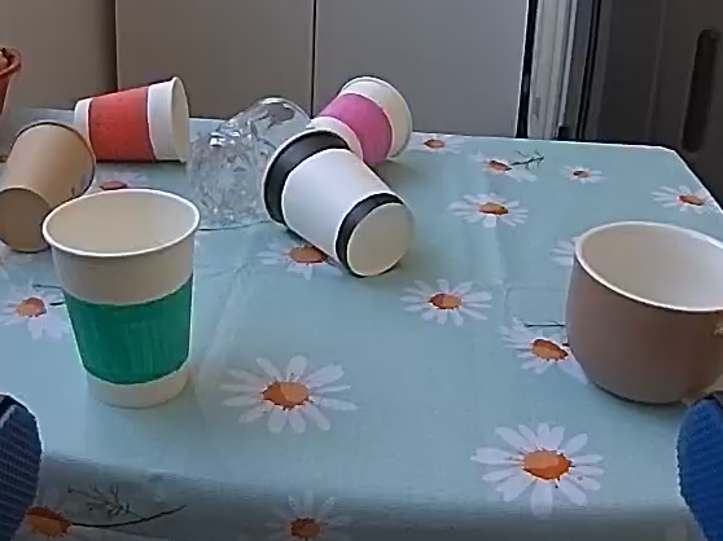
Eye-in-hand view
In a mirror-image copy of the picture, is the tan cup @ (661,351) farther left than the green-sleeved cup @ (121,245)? yes
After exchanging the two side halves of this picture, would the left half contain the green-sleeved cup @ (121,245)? no
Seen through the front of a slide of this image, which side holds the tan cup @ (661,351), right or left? right
